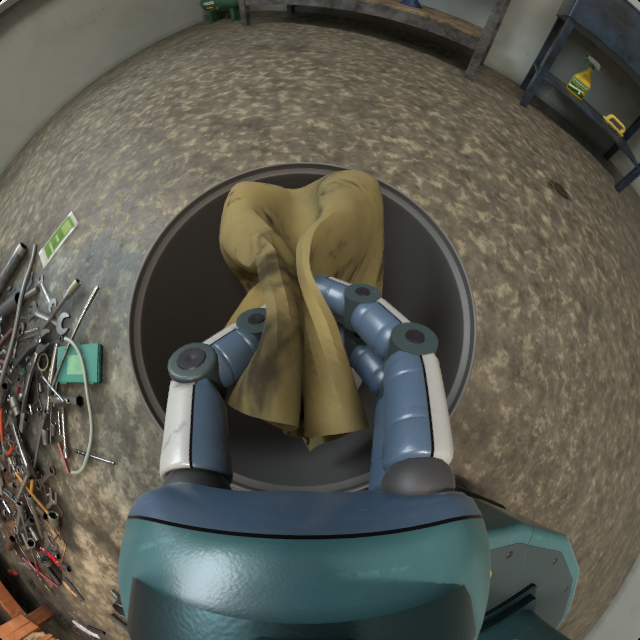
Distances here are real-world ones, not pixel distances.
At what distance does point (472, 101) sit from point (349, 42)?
26.27 inches

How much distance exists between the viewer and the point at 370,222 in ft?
0.470

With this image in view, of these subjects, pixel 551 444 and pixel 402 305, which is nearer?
pixel 402 305

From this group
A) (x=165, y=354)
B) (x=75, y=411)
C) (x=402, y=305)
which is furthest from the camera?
(x=75, y=411)

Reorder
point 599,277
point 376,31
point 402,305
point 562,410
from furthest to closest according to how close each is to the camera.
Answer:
point 376,31, point 599,277, point 562,410, point 402,305

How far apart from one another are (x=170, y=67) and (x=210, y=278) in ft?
4.518

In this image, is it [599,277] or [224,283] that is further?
[599,277]

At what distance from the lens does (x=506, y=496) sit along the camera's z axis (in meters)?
0.359

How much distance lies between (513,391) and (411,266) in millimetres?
388

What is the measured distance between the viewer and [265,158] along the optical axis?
1.755ft

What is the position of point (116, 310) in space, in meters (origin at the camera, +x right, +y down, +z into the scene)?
(-0.400, -0.019, 0.430)

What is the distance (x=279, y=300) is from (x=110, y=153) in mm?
951

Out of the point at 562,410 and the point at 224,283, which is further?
the point at 562,410

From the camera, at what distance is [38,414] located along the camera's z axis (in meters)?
0.348

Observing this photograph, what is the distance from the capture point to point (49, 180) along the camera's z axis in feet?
1.783

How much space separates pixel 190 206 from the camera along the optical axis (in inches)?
7.18

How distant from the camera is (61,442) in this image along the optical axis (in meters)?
0.348

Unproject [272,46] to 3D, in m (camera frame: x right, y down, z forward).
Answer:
(-0.215, -1.239, 0.769)

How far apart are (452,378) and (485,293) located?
1.294 feet

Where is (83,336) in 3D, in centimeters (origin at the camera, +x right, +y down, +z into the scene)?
(-49.0, 3.4, 41.2)

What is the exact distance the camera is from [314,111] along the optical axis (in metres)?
0.595

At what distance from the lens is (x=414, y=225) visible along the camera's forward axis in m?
0.198

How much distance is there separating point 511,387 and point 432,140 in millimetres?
642
